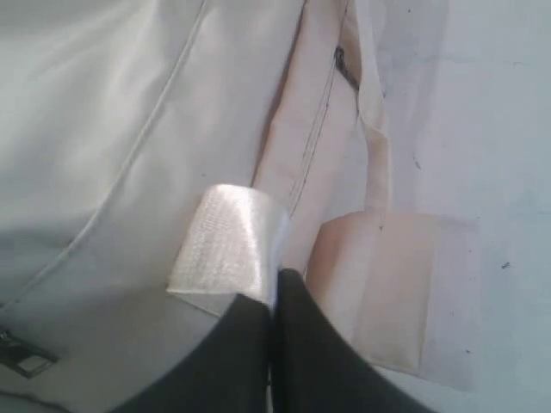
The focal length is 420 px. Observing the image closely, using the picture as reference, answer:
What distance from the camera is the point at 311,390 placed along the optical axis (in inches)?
2.54

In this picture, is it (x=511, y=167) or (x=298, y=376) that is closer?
(x=298, y=376)

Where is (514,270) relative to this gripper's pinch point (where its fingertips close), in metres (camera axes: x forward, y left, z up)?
(0.213, -0.187, -0.032)

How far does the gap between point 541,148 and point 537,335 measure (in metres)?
0.155

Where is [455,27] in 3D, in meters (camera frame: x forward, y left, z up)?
(0.414, -0.174, 0.156)

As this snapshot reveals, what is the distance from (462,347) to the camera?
0.314 metres

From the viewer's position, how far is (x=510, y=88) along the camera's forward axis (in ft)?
1.273

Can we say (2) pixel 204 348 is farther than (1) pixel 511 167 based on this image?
No

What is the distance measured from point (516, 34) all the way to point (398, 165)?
0.181 meters

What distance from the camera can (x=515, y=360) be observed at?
0.311 metres

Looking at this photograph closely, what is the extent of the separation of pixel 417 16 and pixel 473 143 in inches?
5.59

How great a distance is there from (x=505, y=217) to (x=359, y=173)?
122mm

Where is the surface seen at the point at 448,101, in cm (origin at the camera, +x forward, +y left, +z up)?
(38.6, -15.7, 7.9)

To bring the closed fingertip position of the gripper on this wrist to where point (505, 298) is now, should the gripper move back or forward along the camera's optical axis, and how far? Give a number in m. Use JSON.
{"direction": "forward", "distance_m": 0.206}

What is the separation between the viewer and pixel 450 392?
0.306 meters

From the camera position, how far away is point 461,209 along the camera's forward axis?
351 mm

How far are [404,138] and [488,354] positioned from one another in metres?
0.182

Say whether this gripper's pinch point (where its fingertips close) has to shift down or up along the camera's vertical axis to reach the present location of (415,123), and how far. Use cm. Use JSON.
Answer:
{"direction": "up", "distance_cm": 9.0}

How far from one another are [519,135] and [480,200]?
7.3 cm

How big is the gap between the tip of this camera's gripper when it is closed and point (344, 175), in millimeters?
257

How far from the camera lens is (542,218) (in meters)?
0.346

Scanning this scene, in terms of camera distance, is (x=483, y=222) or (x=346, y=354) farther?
(x=483, y=222)

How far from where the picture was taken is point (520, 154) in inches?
14.39

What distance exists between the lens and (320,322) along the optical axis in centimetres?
8.8

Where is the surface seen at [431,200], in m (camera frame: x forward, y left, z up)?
(0.355, -0.131, -0.010)
